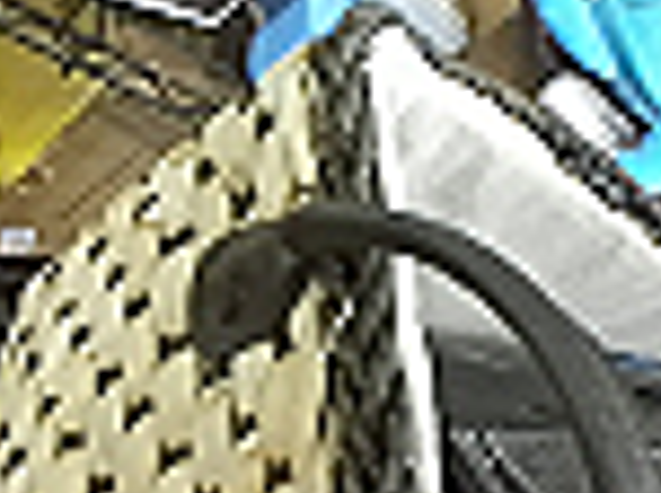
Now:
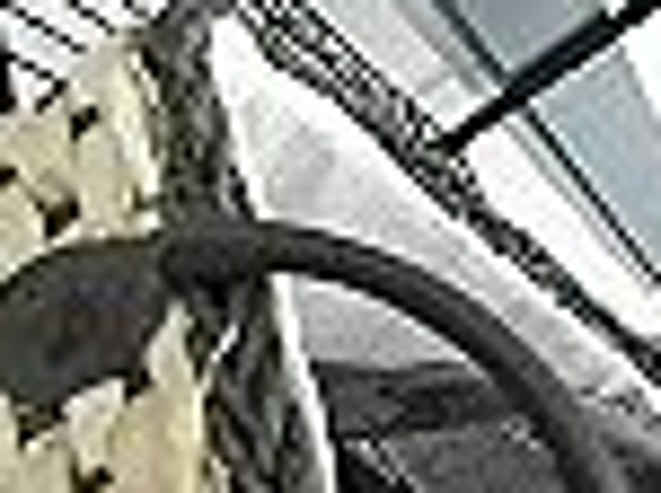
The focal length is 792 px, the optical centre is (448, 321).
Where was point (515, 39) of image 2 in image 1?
out of view
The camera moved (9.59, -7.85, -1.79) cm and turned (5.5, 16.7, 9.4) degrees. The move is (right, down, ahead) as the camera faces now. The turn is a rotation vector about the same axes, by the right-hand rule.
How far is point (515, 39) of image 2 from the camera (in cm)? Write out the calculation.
Match in image 1: out of view, so can't triangulate
Depth ≈ 79.1 cm
